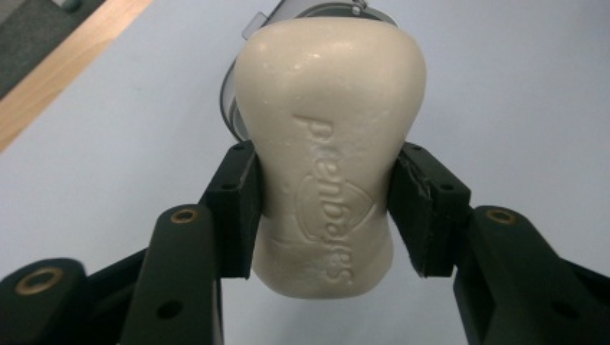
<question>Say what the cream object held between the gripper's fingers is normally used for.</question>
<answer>It is normally used with water for washing hands or the body.</answer>
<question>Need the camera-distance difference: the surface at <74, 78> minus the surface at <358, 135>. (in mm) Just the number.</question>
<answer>201</answer>
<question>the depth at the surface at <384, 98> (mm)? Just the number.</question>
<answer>81</answer>
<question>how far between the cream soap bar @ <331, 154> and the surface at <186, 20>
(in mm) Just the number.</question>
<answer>254</answer>
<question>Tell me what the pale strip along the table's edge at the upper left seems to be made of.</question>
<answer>Light-coloured wood</answer>
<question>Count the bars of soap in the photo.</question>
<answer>There is one bar of soap.</answer>
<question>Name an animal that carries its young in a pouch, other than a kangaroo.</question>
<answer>A koala carries its young in a pouch.</answer>
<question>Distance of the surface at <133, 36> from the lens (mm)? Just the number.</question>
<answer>274</answer>
